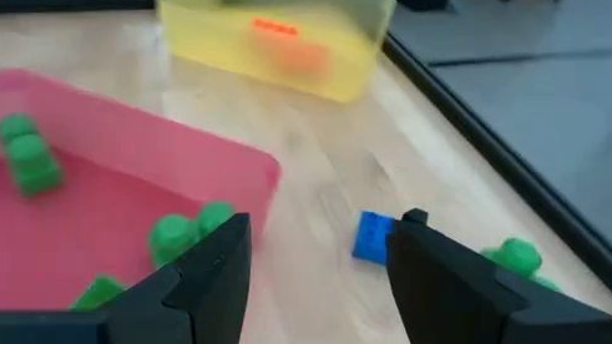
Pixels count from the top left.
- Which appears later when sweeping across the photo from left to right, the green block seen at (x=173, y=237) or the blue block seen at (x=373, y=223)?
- the blue block
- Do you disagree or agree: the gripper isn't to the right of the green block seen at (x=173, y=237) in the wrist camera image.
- disagree
